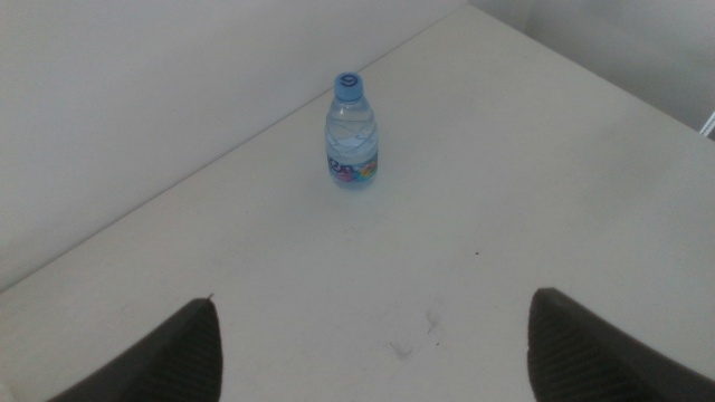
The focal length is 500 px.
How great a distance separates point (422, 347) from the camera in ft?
1.783

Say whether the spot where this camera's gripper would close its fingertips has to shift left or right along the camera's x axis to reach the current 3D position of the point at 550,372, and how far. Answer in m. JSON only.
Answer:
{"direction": "right", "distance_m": 0.036}

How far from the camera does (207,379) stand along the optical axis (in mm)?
108

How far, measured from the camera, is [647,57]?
0.823m

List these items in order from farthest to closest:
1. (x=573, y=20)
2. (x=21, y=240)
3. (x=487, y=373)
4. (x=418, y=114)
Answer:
(x=573, y=20), (x=418, y=114), (x=21, y=240), (x=487, y=373)

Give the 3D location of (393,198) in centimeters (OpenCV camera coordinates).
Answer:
(4.0, -0.7, 65.7)

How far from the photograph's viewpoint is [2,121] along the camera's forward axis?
0.484m

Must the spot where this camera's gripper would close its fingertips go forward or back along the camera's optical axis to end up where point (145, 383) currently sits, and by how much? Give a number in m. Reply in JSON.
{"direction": "back", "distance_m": 0.037}

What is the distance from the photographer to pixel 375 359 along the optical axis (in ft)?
1.770

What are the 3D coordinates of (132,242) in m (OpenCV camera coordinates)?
(-0.291, 0.050, 0.641)

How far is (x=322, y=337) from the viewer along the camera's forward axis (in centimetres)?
55.6

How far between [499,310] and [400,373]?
0.131m

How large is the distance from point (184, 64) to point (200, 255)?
8.95 inches

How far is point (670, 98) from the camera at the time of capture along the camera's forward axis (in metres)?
0.820

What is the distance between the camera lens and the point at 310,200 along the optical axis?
662 millimetres

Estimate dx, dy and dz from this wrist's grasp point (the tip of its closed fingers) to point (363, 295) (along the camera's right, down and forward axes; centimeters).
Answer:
(-0.3, 7.7, 46.3)

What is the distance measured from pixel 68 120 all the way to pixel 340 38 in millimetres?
368

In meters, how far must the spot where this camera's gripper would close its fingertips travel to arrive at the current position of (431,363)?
0.443

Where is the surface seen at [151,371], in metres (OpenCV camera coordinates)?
(-0.035, 0.028, 0.084)

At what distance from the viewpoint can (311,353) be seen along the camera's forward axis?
21.53 inches

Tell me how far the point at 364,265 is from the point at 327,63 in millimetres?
315

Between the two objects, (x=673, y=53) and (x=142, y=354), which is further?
(x=673, y=53)

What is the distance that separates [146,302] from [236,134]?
253 millimetres

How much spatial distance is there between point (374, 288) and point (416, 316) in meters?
0.057

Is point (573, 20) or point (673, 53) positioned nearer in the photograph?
point (673, 53)

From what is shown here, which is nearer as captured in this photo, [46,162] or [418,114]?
[46,162]

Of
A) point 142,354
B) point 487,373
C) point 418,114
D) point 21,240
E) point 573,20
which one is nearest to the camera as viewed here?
point 142,354
